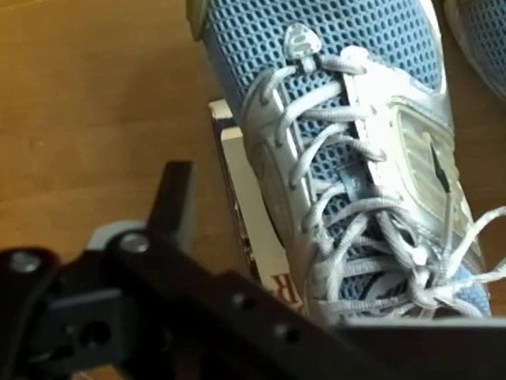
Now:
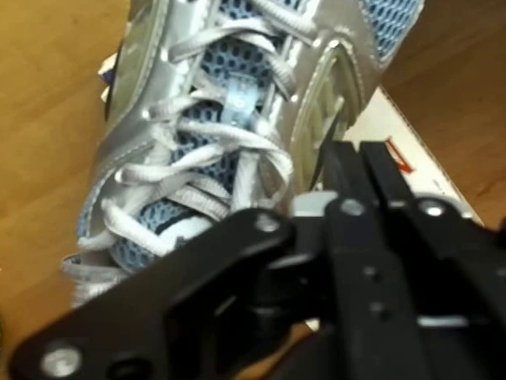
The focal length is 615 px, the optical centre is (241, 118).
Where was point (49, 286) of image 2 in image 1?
hidden
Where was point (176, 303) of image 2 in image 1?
on the gripper
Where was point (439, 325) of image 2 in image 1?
on the gripper
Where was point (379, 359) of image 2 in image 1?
on the gripper
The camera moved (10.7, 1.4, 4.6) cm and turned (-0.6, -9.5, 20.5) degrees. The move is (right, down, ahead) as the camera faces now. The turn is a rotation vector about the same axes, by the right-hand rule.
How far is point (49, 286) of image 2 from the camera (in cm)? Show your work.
In image 1: hidden, so can't triangulate
Depth ≈ 40.0 cm
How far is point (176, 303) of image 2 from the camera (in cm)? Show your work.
In image 1: it moves with the camera, so can't triangulate
Depth ≈ 9.7 cm
